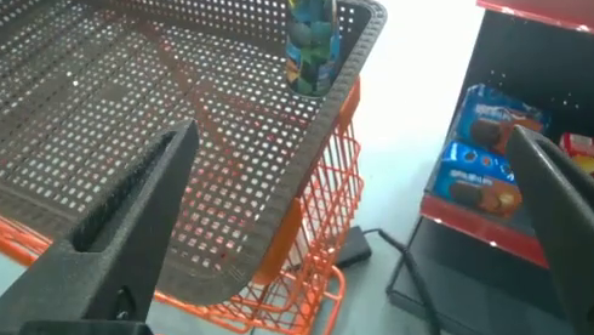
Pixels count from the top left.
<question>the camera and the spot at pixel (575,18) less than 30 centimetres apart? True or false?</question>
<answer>False.</answer>
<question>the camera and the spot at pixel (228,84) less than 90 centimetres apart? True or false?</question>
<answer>True.</answer>
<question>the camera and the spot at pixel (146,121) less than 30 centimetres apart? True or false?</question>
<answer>False.</answer>
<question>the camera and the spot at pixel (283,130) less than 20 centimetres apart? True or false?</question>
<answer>False.</answer>
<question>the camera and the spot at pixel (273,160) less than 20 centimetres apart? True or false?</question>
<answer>False.</answer>
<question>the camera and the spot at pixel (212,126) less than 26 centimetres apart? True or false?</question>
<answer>False.</answer>
